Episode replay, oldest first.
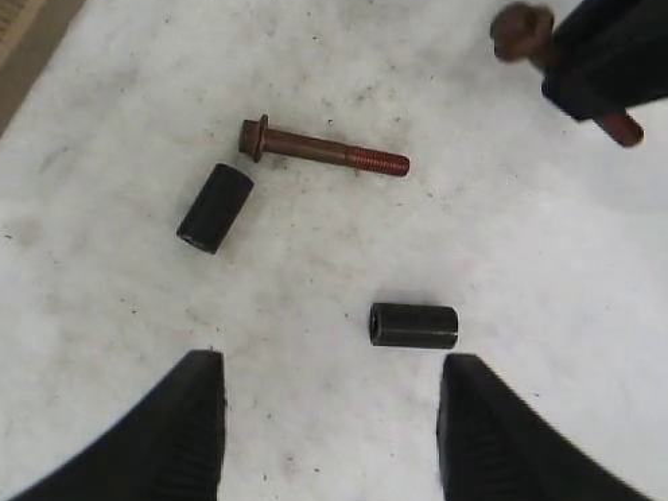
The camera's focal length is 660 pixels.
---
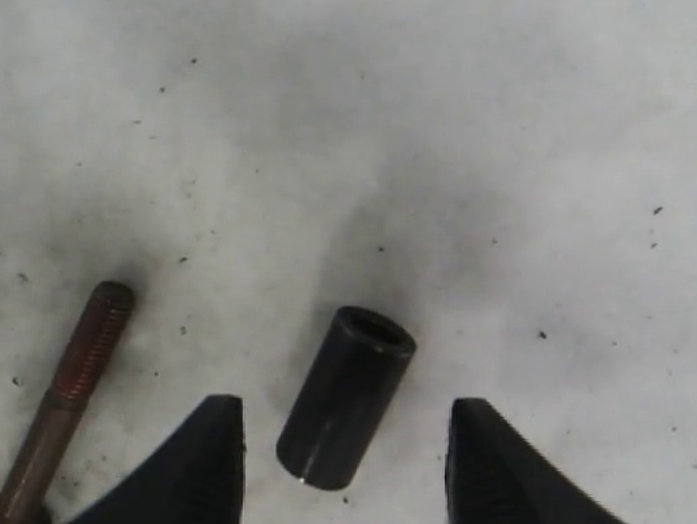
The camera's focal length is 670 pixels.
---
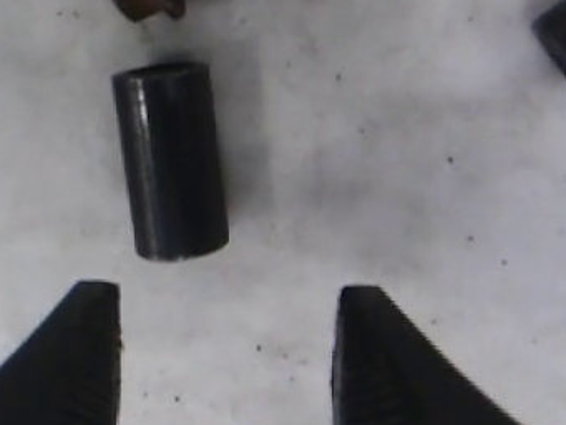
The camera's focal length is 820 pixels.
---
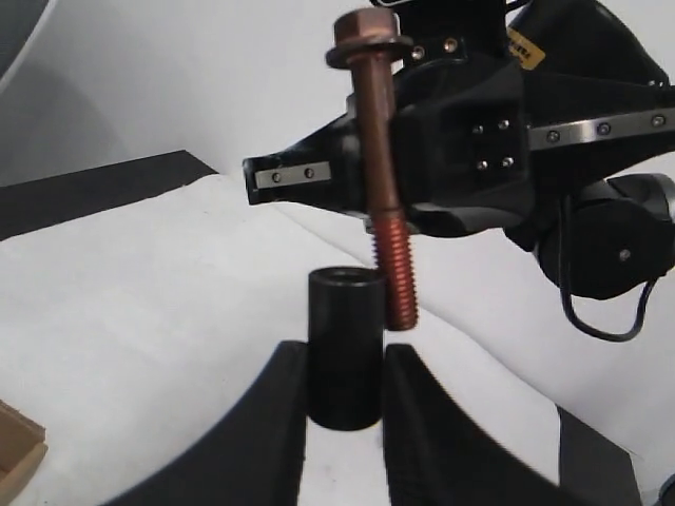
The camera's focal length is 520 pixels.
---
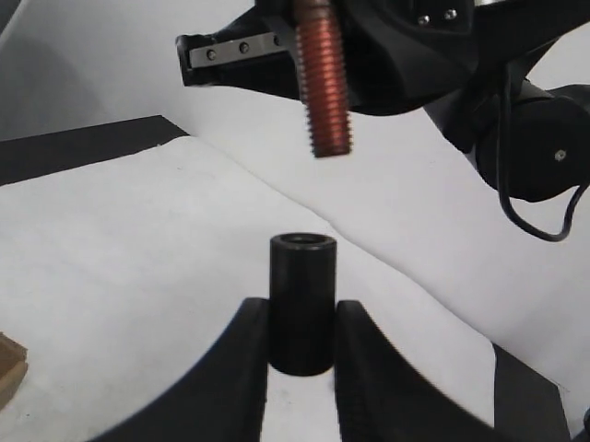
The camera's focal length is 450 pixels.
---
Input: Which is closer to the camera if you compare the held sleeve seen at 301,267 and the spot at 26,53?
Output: The held sleeve seen at 301,267
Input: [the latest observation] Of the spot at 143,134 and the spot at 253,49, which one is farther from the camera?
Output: The spot at 143,134
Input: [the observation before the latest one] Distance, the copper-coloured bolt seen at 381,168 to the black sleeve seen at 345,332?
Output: About 38 millimeters
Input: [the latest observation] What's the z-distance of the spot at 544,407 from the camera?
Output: About 618 millimeters
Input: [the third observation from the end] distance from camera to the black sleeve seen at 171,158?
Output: About 142 millimeters
